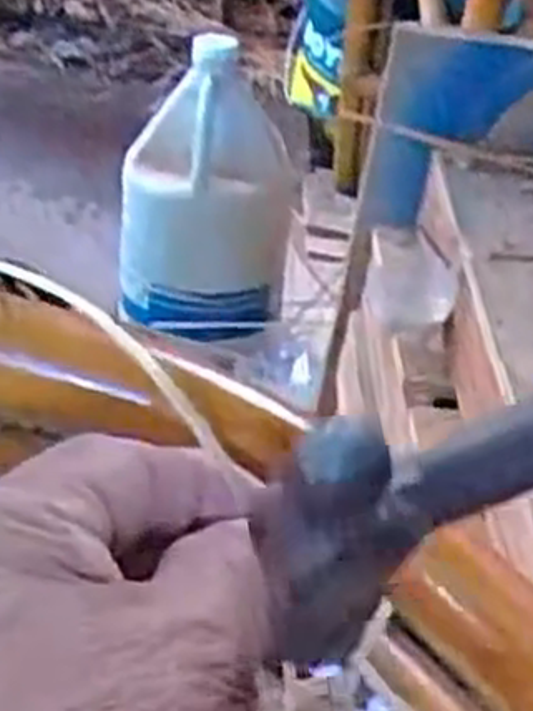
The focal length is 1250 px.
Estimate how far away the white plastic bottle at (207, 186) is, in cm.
111.6
